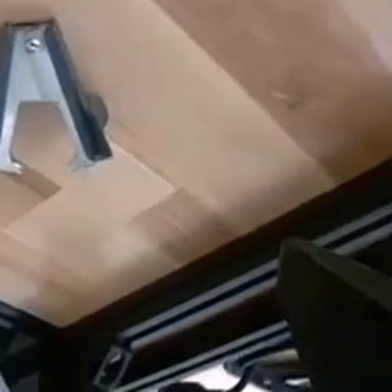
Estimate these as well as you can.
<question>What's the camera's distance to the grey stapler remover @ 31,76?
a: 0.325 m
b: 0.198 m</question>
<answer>b</answer>
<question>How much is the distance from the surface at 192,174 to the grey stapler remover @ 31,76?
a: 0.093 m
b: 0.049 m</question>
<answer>a</answer>
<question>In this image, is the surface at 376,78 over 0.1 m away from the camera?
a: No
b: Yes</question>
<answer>b</answer>
